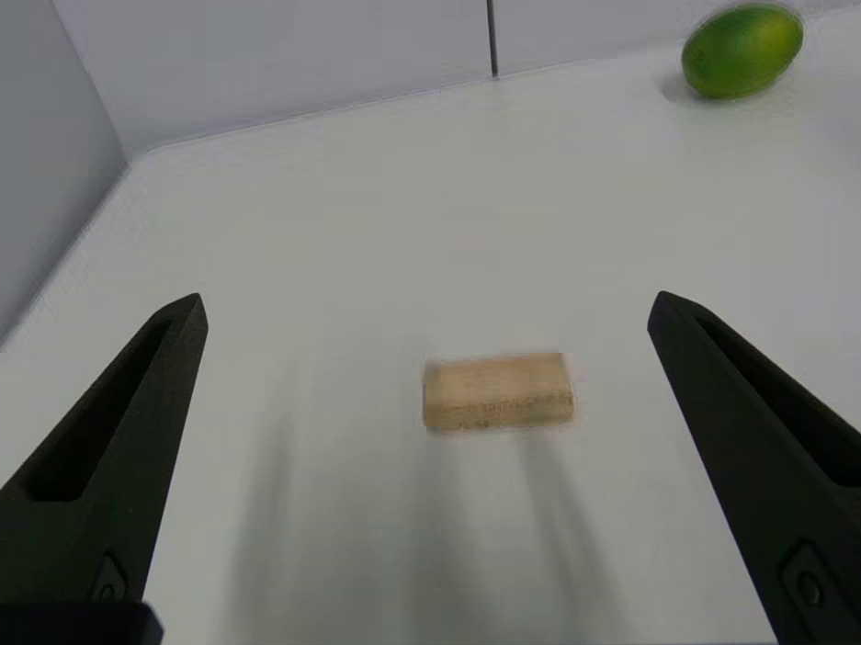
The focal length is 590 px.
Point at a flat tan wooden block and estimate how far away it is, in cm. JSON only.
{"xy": [497, 390], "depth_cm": 24.7}
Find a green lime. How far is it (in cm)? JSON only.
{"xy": [742, 38], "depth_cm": 41.8}
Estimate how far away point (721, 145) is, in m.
0.403
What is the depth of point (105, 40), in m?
0.563
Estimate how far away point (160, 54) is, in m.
0.575
